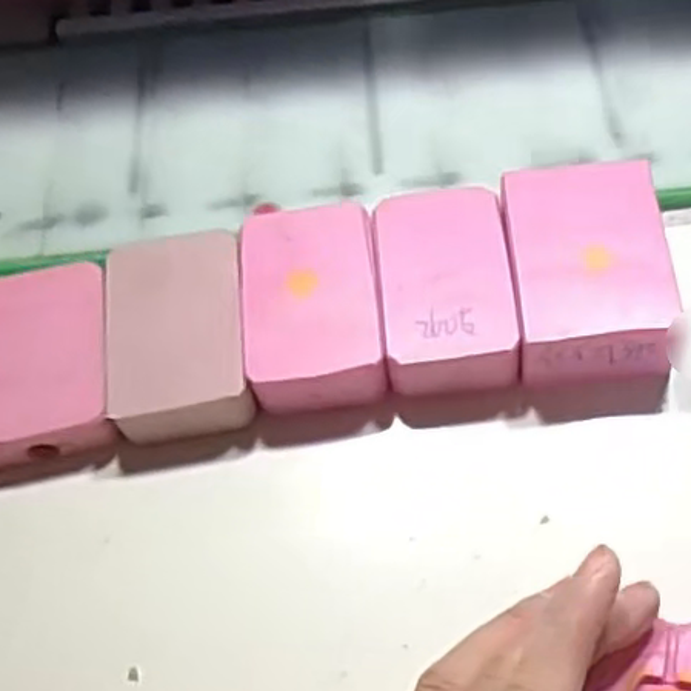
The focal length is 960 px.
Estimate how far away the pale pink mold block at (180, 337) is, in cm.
33.3
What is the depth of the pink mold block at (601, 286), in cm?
33.8
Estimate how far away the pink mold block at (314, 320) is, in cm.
33.6
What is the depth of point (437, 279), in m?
0.326
